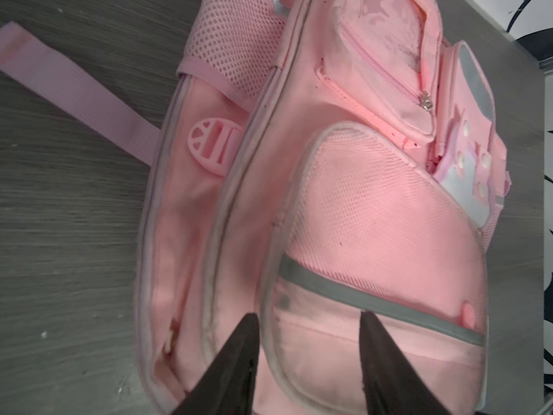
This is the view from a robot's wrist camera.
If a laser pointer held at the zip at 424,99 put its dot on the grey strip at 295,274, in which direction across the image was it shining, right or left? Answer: left
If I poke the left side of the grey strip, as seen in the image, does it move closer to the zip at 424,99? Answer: yes
